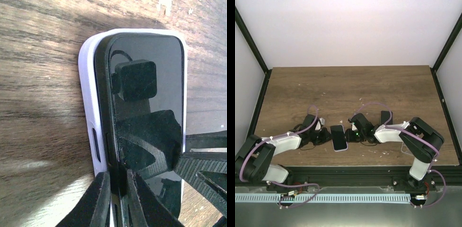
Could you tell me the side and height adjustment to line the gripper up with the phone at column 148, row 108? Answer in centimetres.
1.7 to the right; 3.2 up
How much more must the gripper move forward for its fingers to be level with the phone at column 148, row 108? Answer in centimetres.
2.2
